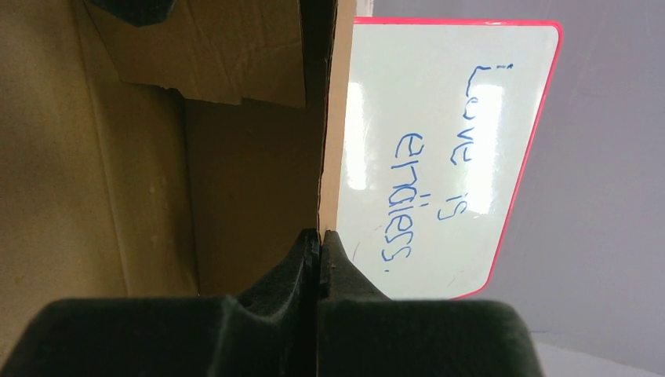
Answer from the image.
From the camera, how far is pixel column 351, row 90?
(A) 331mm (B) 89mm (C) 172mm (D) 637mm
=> A
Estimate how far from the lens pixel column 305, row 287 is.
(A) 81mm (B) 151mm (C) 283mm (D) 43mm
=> A
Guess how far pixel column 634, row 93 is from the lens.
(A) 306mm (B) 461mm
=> B
